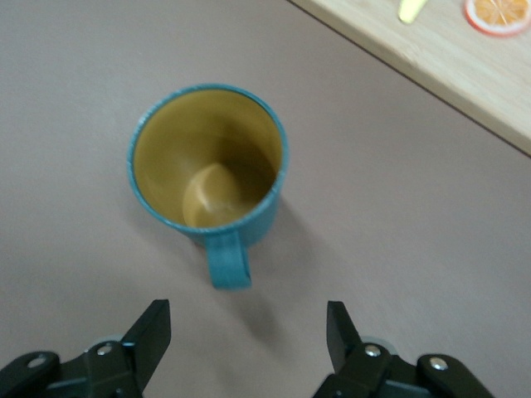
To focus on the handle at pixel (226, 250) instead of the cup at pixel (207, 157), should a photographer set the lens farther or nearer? nearer
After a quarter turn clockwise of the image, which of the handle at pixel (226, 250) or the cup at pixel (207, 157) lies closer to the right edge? the cup
